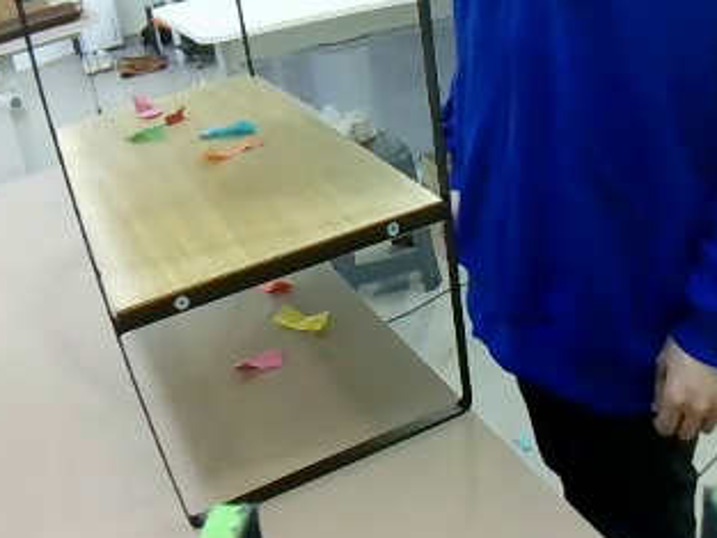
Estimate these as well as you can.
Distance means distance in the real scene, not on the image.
[INFO] distance from point (674, 19) to point (170, 207): 36.8 cm
[INFO] 3D dist point (388, 516) to point (99, 527): 19.4 cm
[INFO] point (147, 511) camera depth: 52.3 cm
[INFO] point-to-point distance point (276, 495)–point (358, 202): 19.6 cm
[INFO] camera range to point (674, 19): 52.7 cm
[INFO] camera range to point (388, 516): 49.1 cm
